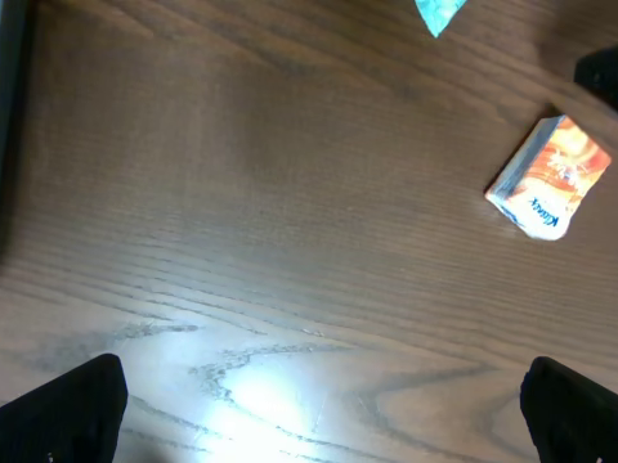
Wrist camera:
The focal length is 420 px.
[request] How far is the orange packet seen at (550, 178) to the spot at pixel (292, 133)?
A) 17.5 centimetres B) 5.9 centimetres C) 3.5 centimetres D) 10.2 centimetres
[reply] A
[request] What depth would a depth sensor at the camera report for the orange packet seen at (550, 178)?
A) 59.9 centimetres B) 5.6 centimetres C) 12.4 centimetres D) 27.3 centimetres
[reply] D
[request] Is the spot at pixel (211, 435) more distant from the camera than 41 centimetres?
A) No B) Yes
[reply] A
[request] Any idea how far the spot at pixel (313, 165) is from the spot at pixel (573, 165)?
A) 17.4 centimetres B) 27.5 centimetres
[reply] A
